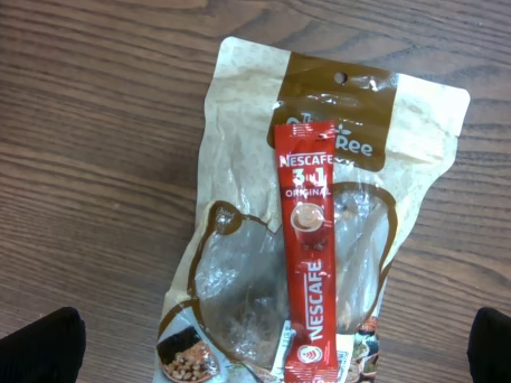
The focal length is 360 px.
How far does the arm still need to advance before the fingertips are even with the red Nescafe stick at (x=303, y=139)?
Estimated 125 mm.
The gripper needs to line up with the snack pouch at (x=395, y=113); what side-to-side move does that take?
Looks like 75 mm right.
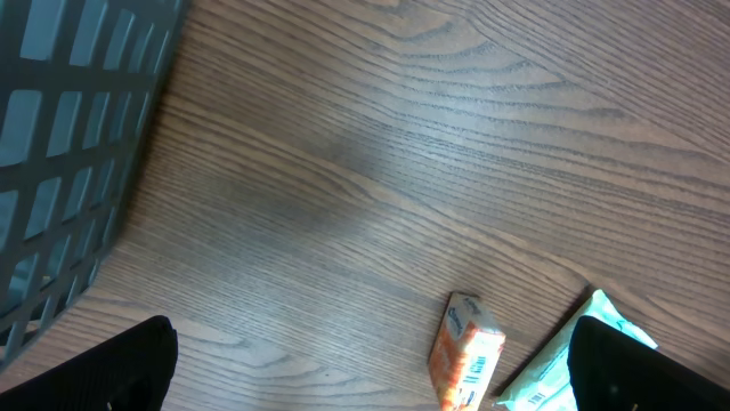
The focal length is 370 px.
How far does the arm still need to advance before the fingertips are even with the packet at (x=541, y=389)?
Estimated 139 mm.
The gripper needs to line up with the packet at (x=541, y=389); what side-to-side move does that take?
Looks like 147 mm right.
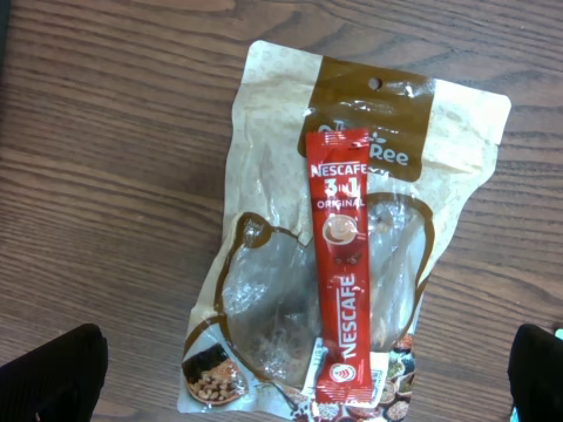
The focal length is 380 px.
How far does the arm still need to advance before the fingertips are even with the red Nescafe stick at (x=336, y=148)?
Estimated 125 mm.
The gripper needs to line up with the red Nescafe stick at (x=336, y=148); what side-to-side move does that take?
Looks like 18 mm right.
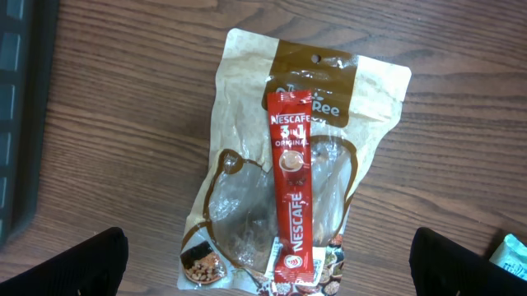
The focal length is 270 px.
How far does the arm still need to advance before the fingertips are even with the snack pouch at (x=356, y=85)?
Estimated 147 mm.
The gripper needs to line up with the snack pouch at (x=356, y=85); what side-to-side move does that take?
Looks like 75 mm right.
